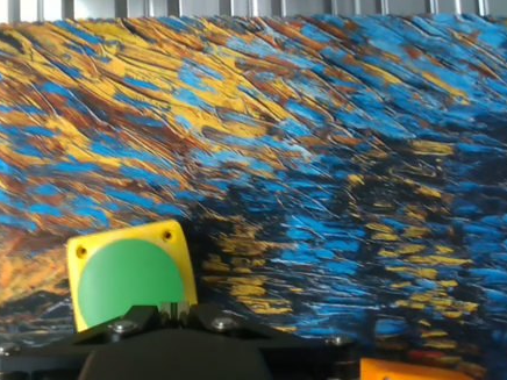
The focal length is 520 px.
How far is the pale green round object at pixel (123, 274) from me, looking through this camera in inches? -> around 11.7 inches
